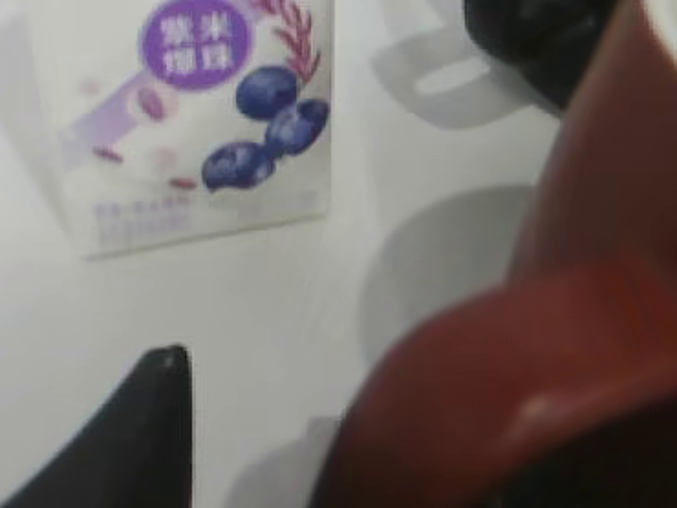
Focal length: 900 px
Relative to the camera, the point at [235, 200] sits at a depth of 17.6 cm.
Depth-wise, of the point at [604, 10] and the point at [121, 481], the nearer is the point at [121, 481].
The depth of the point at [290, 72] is 15.9 cm.
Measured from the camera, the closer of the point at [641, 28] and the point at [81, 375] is the point at [641, 28].
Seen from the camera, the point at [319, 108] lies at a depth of 16.9 cm.
